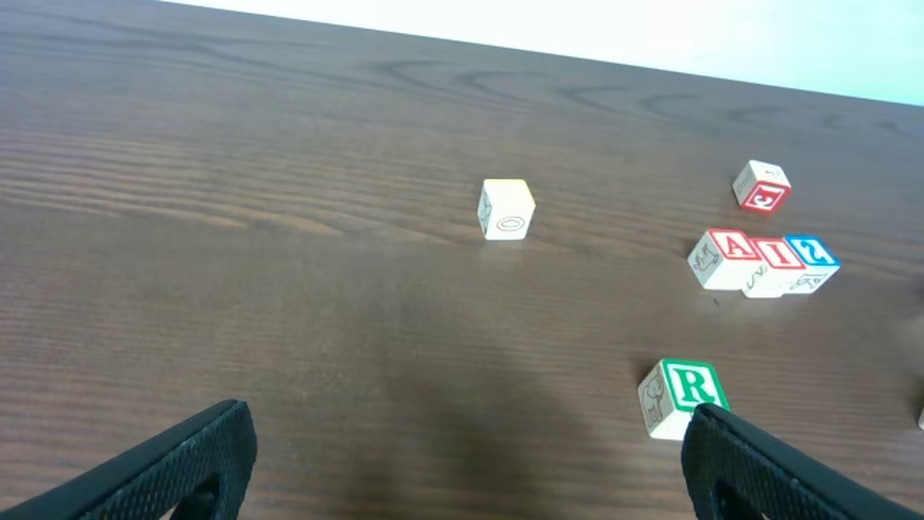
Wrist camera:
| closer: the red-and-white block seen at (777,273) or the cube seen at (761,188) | The red-and-white block. |
